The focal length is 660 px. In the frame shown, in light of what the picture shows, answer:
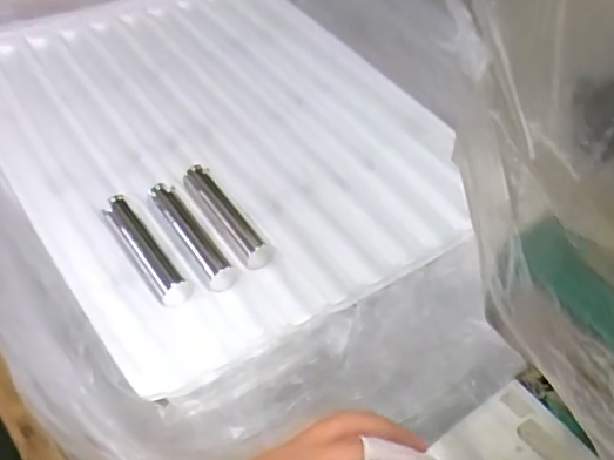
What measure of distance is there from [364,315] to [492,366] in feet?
0.270

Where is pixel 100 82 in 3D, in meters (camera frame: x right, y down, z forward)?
(-0.177, -0.126, 0.576)

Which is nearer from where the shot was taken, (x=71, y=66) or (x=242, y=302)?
(x=242, y=302)

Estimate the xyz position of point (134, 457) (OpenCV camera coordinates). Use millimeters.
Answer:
(-97, 127, 376)

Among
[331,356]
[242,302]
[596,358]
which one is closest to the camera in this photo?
[596,358]

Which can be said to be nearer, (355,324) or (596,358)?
(596,358)

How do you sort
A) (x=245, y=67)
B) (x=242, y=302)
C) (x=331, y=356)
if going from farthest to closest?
(x=245, y=67) → (x=242, y=302) → (x=331, y=356)

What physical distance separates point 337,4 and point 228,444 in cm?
44.7

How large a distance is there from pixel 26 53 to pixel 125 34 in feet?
0.288

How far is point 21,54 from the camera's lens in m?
0.605

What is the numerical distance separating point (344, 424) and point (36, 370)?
20.1 centimetres

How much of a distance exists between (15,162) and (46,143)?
0.026 meters

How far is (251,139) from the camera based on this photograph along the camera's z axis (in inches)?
20.96

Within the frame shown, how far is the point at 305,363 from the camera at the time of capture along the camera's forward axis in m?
0.383

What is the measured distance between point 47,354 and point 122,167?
0.154 meters

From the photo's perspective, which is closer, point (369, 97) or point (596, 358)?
point (596, 358)

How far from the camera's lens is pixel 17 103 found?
0.552 metres

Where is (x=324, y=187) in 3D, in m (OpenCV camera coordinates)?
(0.013, -0.032, 0.501)

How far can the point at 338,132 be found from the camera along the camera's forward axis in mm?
530

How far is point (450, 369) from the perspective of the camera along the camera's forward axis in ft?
1.271

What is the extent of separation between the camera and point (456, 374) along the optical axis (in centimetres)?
38.8

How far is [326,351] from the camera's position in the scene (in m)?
0.383

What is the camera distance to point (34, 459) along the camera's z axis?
38.5 centimetres
